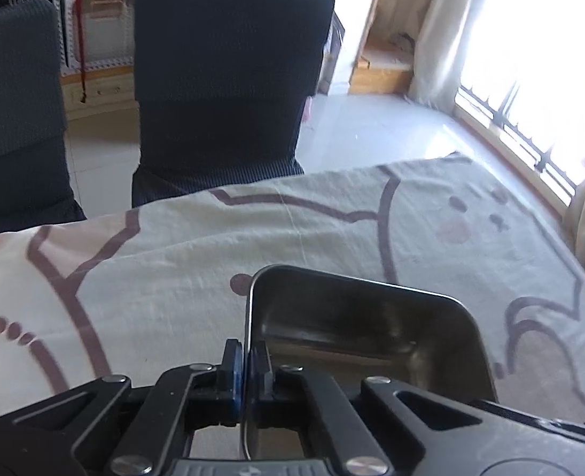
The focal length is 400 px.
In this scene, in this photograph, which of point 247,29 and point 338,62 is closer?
point 247,29

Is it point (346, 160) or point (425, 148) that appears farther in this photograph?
point (425, 148)

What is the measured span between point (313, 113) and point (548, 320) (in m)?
1.899

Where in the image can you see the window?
(570, 27)

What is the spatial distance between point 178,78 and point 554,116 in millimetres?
2365

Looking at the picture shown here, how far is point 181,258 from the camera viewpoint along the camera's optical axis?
30.5cm

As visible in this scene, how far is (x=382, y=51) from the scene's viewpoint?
247.6 centimetres

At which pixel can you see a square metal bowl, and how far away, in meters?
(367, 337), 0.215 meters

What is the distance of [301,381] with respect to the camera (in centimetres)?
10.0

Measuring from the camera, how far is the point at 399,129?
2190 millimetres

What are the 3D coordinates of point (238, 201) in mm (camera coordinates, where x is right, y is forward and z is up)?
(-49, 362, 33)

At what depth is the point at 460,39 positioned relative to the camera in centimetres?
227.8

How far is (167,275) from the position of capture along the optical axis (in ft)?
0.955

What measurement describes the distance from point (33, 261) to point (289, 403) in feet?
0.860

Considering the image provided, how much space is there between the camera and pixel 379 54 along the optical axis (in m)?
2.425

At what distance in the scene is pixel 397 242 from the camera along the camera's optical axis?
1.225ft

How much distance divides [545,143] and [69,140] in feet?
8.844

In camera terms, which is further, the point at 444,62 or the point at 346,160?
the point at 444,62

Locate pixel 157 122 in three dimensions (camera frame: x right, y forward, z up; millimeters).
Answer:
(-278, 780, 245)

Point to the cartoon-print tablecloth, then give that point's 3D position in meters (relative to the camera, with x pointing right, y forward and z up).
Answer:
[154, 273], at (-0.104, 0.289, -0.027)
